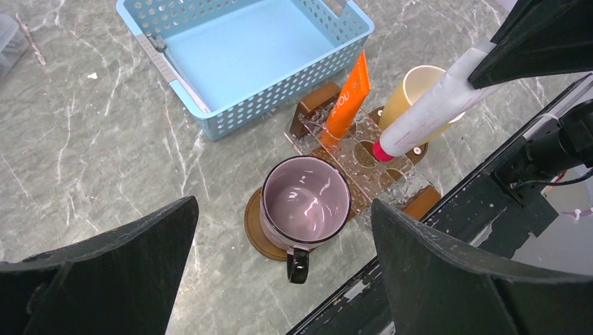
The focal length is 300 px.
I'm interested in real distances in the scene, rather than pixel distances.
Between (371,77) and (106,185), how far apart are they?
42.9cm

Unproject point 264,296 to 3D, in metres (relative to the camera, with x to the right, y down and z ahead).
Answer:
(-0.037, 0.152, 0.359)

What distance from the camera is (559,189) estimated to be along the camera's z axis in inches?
19.30

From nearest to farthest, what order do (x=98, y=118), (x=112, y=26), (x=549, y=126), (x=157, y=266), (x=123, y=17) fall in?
(x=157, y=266), (x=123, y=17), (x=98, y=118), (x=112, y=26), (x=549, y=126)

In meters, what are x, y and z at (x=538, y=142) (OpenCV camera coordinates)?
(0.386, -0.043, 0.476)

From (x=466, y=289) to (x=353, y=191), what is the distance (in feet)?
0.979

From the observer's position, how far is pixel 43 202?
354mm

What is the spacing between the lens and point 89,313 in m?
0.072

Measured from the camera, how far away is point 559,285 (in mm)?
44

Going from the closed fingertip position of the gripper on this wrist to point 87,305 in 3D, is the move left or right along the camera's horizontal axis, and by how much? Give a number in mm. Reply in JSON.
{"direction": "left", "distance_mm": 44}

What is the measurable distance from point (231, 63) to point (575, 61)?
1.344 feet

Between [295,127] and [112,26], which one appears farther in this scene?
[112,26]

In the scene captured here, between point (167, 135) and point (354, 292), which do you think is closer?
point (354, 292)

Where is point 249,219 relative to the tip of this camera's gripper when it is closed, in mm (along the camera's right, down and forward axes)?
(-50, 43, 214)

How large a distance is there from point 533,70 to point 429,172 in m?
0.284

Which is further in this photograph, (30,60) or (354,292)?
(30,60)

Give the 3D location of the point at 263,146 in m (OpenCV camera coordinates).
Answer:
(-0.045, -0.032, 0.430)

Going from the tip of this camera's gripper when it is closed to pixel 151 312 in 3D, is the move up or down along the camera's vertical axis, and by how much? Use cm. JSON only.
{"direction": "down", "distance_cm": 3.2}

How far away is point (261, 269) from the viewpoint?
0.370m

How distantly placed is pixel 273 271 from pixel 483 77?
0.296 m

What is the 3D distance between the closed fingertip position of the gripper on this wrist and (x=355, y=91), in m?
0.190

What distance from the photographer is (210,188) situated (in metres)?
0.396

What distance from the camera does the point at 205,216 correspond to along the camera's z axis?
1.252ft

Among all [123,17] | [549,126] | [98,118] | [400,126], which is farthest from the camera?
[549,126]

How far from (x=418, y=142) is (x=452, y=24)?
0.459m

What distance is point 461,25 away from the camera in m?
0.606

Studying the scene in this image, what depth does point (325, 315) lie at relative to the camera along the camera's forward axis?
0.362 metres
